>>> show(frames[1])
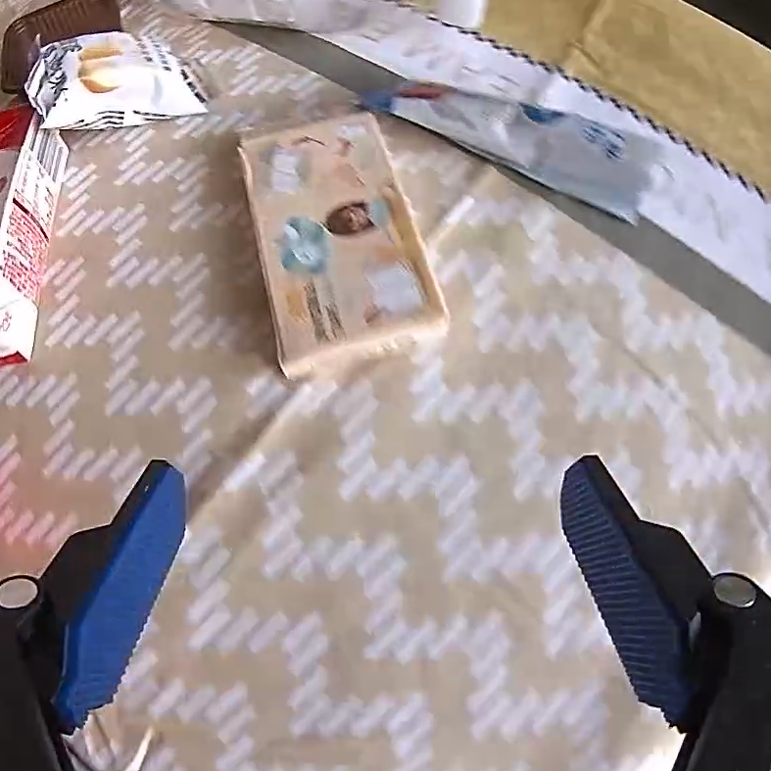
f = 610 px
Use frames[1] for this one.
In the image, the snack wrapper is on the left.
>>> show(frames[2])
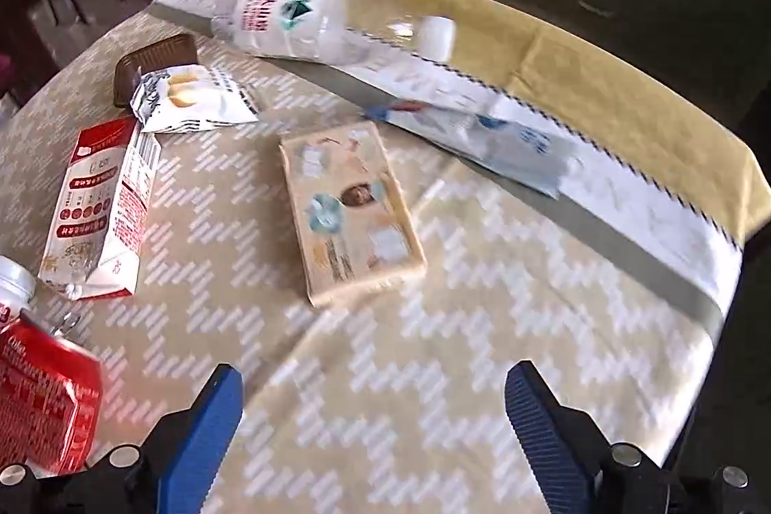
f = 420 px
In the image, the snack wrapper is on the left.
